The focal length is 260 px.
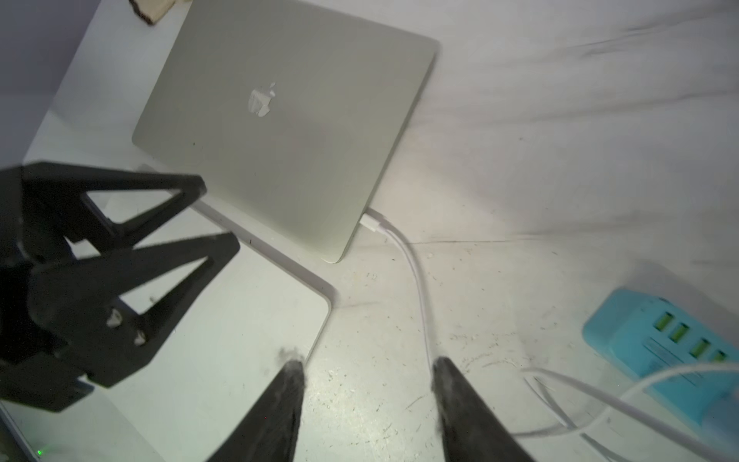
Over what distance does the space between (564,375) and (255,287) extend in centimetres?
27.4

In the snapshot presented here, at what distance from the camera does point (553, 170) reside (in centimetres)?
21.7

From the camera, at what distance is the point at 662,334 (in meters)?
0.162

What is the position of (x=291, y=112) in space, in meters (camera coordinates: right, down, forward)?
(-0.075, -0.110, 0.268)

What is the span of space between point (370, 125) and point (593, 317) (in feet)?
0.768

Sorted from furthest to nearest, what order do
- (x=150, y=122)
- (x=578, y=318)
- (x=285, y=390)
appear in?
(x=150, y=122) > (x=578, y=318) > (x=285, y=390)

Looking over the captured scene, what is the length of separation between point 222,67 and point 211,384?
319 millimetres

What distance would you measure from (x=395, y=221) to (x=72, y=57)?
550 millimetres

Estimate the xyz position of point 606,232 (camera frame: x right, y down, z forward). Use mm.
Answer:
(190, 5, 203)

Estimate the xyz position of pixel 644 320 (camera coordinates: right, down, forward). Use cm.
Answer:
(17.8, 5.5, 16.4)

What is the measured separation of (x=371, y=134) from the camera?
247 millimetres

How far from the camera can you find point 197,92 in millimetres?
300

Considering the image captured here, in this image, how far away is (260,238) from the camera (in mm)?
272

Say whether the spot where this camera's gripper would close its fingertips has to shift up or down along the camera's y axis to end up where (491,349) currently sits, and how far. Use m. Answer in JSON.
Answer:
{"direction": "down", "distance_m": 0.044}

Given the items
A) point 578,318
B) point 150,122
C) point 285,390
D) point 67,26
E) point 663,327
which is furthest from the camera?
point 67,26

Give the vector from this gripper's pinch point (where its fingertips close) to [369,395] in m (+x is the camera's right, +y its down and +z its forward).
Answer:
(0.004, 0.090, 0.136)

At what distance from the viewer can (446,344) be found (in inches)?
8.69

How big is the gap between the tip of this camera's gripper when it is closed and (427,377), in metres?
0.154

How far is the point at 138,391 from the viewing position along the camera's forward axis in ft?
0.922

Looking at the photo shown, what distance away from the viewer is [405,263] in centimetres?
23.6

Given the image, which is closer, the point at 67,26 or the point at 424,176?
the point at 424,176

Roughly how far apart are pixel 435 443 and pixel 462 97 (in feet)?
0.926

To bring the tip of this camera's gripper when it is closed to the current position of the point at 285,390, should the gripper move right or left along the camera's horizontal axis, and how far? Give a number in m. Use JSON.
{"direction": "left", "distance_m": 0.025}

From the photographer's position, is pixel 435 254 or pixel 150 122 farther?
pixel 150 122

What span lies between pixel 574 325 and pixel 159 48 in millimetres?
540

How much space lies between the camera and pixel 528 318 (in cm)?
20.9

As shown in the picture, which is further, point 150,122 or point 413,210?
point 150,122
